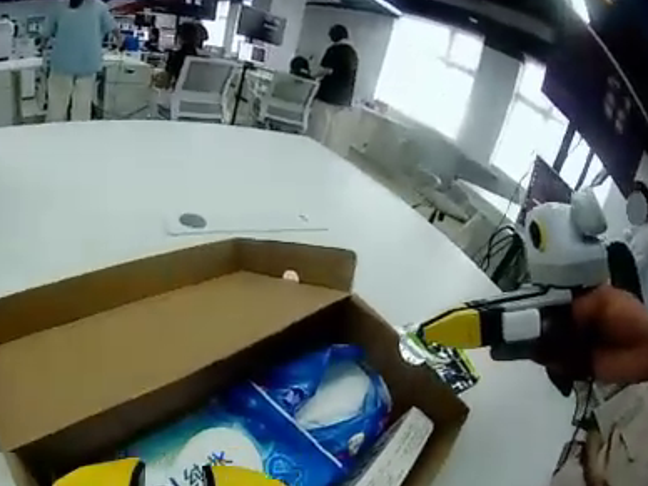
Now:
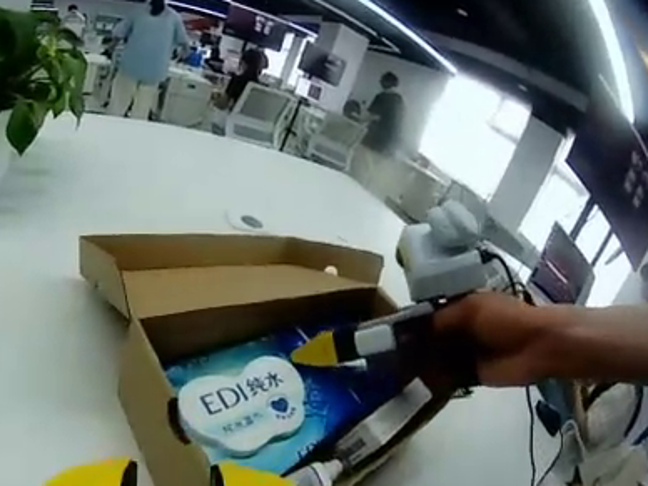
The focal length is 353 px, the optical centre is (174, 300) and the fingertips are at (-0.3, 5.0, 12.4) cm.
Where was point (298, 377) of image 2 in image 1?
[253, 449]
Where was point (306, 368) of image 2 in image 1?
[265, 432]
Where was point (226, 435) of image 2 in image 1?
out of view
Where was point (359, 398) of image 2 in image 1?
[337, 458]
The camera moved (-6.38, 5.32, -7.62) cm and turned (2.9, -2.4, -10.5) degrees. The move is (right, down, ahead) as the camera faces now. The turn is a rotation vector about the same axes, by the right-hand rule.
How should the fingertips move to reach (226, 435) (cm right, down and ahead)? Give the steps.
In image 1: out of view, so can't triangulate
Depth by eye ≈ 23.5 cm
Right of the camera ≈ 3.6 cm
Down from the camera ≈ 9.5 cm
From the fingertips = (right, down, depth) - fingertips = (3.6, 9.5, 23.5) - (-0.3, 5.0, 12.4) = (3.9, 4.5, 11.1) cm
Between the fingers? no
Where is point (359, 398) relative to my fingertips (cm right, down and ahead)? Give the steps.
In image 1: (337, 458)
Lens distortion: too large to triangulate
Depth by eye ≈ 27.5 cm
Right of the camera ≈ 16.5 cm
Down from the camera ≈ 8.7 cm
From the fingertips = (right, down, depth) - fingertips = (16.5, 8.7, 27.5) - (-0.3, 5.0, 12.4) = (16.8, 3.7, 15.1) cm
Between the fingers? no
